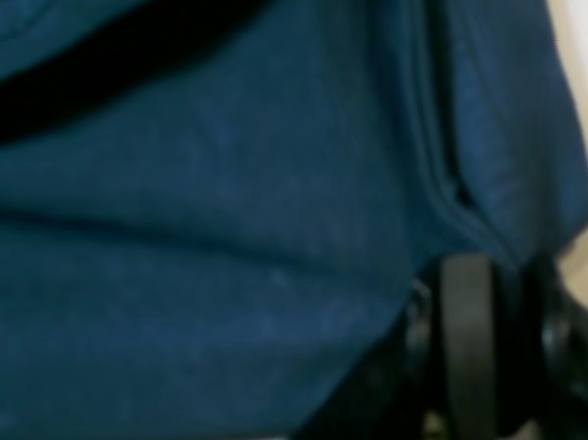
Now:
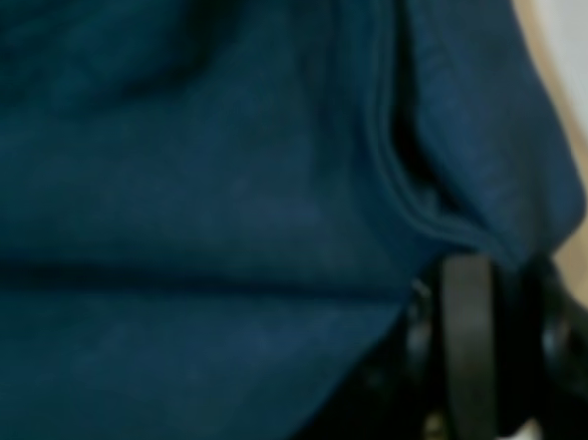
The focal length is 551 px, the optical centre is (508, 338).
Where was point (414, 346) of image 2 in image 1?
on the gripper
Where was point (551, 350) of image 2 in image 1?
on the gripper
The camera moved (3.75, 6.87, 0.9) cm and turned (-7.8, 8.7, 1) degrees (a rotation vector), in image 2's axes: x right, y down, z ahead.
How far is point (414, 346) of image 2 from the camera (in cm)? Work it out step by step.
In image 1: it moves with the camera, so can't triangulate
Depth ≈ 9.0 cm
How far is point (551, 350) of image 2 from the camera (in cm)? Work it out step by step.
In image 1: it moves with the camera, so can't triangulate
Depth ≈ 9.0 cm
